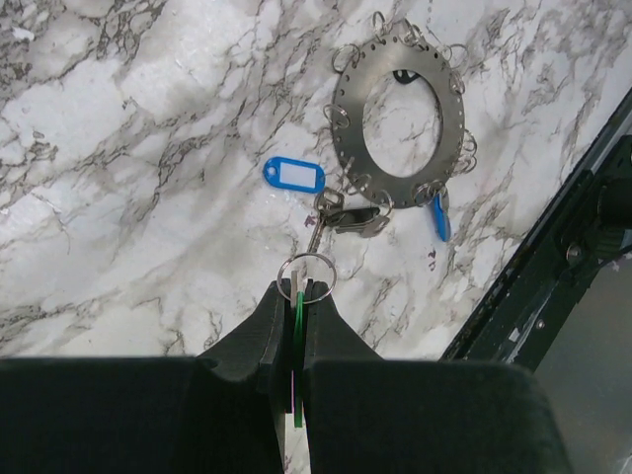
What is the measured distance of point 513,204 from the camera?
1.361ft

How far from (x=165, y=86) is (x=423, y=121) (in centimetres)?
21.1

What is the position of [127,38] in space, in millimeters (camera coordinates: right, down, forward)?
(-109, -116, 219)

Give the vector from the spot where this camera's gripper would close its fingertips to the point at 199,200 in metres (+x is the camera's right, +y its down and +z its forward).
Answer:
(-0.071, -0.045, 0.102)

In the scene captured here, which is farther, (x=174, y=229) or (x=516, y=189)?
(x=516, y=189)

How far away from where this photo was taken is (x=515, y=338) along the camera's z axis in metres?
0.451

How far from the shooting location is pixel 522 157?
0.412m

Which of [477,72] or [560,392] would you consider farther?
[560,392]

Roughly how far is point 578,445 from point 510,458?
71.8cm

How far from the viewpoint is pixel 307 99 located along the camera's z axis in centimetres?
27.9

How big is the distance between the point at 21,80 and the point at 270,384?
0.732 feet

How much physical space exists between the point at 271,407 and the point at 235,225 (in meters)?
0.207

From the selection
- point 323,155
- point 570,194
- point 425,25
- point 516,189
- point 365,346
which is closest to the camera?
point 365,346

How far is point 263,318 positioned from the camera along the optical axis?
102 millimetres

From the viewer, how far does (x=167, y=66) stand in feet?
0.757

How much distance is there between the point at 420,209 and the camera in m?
0.348

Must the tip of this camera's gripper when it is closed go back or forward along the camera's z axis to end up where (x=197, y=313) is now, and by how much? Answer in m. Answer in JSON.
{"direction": "forward", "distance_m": 0.111}

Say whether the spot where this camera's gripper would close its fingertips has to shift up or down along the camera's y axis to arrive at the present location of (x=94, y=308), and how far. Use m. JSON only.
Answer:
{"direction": "down", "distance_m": 0.021}

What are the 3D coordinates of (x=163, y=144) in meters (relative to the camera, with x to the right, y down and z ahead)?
(-0.095, -0.059, 0.236)

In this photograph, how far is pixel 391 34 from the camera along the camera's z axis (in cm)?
30.7

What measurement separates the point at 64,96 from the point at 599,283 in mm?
633

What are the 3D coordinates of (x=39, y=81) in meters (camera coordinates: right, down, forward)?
(-0.147, -0.085, 0.202)

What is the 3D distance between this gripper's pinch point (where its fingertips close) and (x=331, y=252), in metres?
0.159

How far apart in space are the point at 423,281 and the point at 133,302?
24.6 cm

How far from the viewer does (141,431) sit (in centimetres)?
3.1

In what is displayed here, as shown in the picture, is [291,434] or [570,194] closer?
[291,434]

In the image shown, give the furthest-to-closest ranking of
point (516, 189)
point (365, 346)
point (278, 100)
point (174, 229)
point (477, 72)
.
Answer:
point (516, 189) → point (477, 72) → point (278, 100) → point (174, 229) → point (365, 346)
